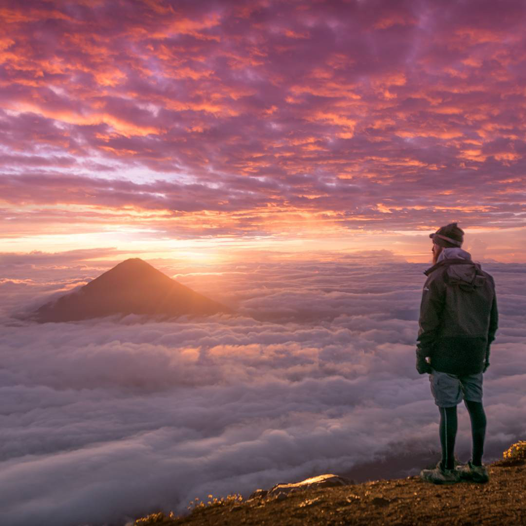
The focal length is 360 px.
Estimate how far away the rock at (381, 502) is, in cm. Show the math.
Endpoints: (371, 501), (389, 502)
True size ≈ 23.5 cm
Size in the image = sqrt((389 - 371)^2 + (502 - 501)^2) = 18 px
Depth = focal length * true size / size in the image = 360 * 23.5 / 18 = 470.0 cm
